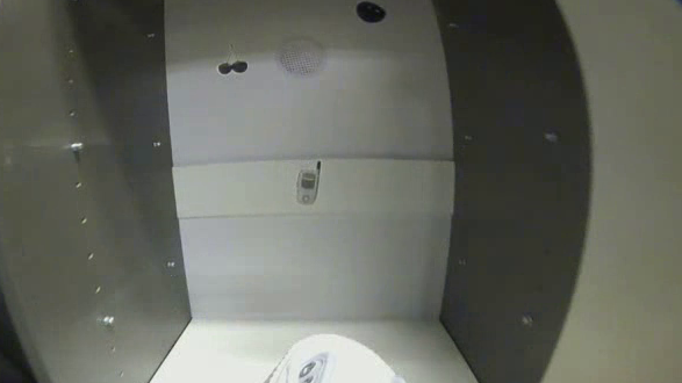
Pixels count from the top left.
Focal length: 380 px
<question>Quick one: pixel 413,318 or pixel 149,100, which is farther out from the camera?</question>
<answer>pixel 413,318</answer>
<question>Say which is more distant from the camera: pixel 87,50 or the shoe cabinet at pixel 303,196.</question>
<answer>shoe cabinet at pixel 303,196</answer>
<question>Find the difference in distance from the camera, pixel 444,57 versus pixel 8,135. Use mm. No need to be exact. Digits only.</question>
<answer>296</answer>
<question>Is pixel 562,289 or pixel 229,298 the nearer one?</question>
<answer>pixel 562,289</answer>
